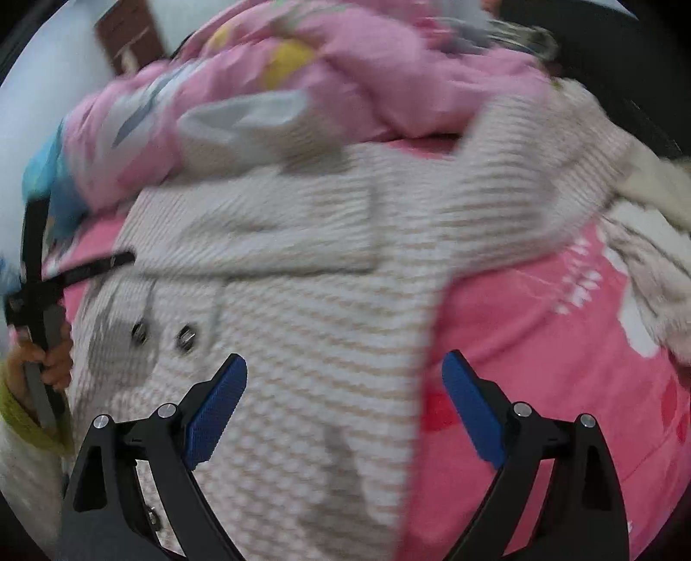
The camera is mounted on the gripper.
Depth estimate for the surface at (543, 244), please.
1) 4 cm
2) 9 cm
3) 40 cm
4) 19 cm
4
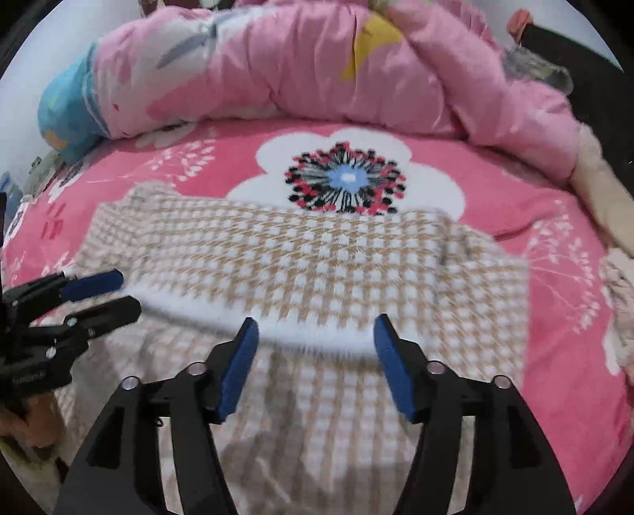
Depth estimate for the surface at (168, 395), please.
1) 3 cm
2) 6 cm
2
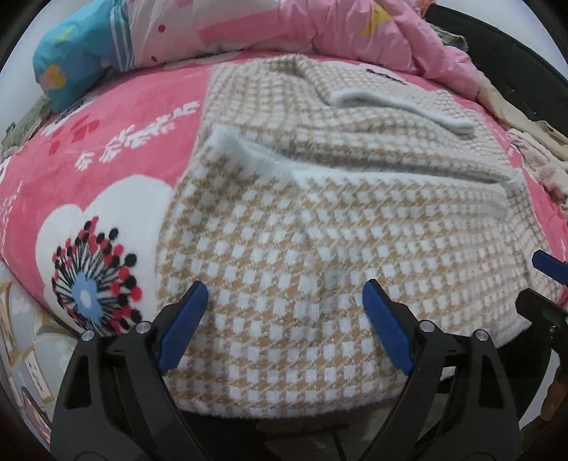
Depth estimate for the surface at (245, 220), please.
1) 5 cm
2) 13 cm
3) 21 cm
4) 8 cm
2
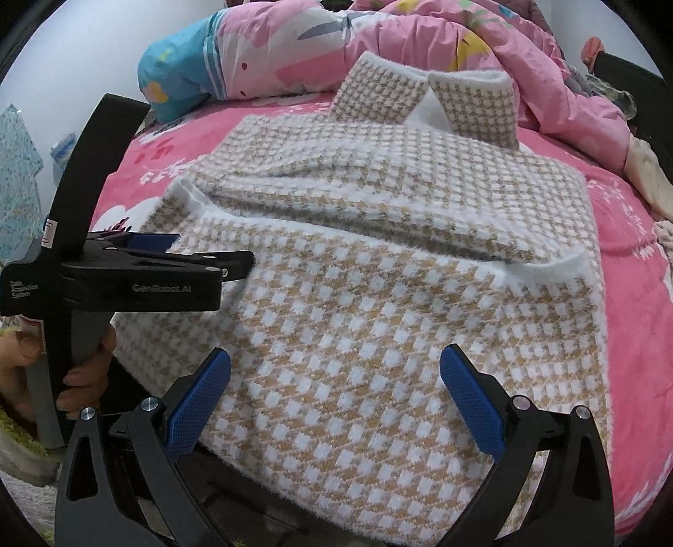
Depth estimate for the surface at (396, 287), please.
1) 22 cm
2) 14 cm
2
